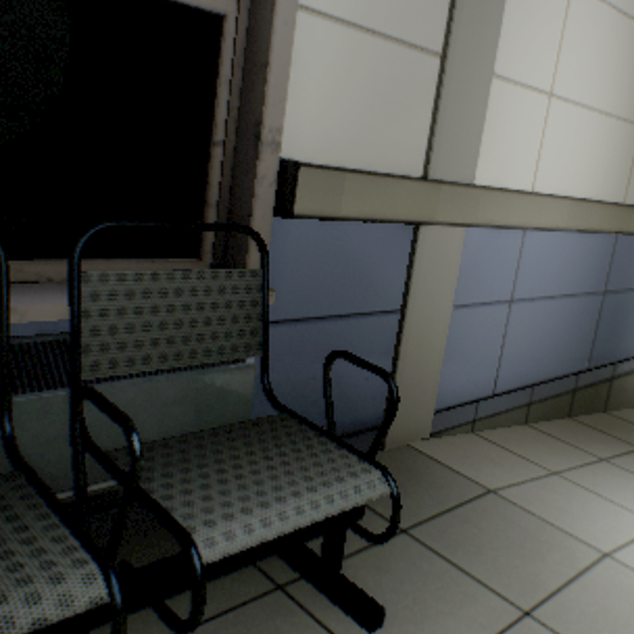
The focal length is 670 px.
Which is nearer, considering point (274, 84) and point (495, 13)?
point (274, 84)

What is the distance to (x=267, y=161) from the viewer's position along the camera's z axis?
2.08 meters

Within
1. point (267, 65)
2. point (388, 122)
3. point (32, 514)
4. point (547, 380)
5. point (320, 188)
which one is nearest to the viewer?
point (32, 514)

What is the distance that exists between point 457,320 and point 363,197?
35.3 inches

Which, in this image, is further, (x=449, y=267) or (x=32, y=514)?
(x=449, y=267)

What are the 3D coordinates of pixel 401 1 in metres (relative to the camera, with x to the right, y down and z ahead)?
(0.30, -1.10, 2.24)

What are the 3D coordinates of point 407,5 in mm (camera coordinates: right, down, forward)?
(329, -1093, 2262)

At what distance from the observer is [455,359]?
302cm

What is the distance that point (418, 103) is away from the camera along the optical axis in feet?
7.96

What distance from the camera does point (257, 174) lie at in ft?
6.81

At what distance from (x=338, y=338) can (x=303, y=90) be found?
0.90m

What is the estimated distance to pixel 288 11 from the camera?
1974mm

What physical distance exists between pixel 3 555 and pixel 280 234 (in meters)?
1.24

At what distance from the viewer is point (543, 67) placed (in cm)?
283

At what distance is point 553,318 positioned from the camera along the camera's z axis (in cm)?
350

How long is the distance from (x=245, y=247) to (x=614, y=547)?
1.64 m

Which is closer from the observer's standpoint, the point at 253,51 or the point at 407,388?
the point at 253,51

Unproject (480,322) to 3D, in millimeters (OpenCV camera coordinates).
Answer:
(792, 19, 3068)

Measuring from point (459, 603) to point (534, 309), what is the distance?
1.83 meters

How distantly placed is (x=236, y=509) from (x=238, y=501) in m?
0.03

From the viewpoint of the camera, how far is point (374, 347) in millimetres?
2653

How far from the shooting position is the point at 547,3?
8.94 ft

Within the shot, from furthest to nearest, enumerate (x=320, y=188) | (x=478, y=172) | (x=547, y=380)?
(x=547, y=380) → (x=478, y=172) → (x=320, y=188)
